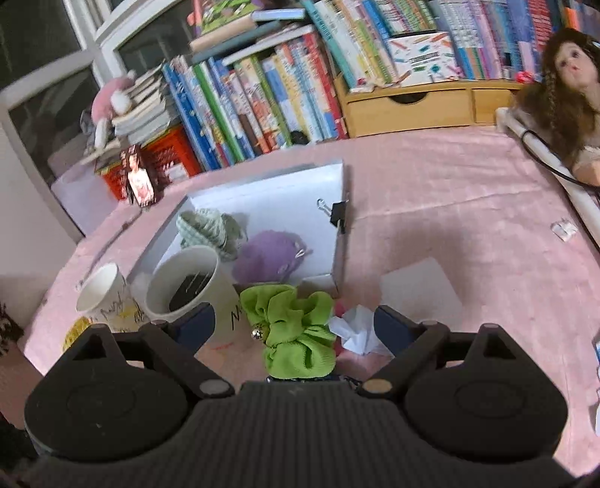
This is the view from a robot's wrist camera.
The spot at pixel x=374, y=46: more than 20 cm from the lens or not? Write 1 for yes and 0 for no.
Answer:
1
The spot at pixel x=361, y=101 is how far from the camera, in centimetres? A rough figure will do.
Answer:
Roughly 46 cm.
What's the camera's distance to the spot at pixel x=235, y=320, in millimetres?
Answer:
Roughly 225 mm.
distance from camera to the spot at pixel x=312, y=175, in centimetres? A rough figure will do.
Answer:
Roughly 42 cm.
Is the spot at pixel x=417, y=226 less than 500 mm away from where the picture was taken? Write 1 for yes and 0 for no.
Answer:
1
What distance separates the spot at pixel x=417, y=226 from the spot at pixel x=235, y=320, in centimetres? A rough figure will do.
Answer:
Roughly 21 cm.
